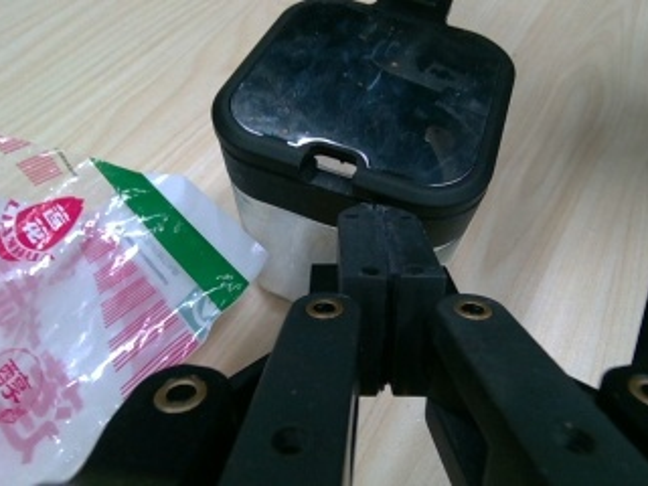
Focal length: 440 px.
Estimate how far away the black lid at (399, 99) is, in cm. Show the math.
Actual size ≈ 7.4 cm
Opposite edges: (242, 66), (503, 122)
Size in the image = √((503 - 242)² + (122 - 66)²) = 267 px
Depth = focal length · actual size / size in the image = 440 · 7.4 / 267 = 12.2 cm
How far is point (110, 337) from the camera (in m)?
0.133
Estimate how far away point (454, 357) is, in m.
0.067
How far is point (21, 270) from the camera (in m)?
0.144
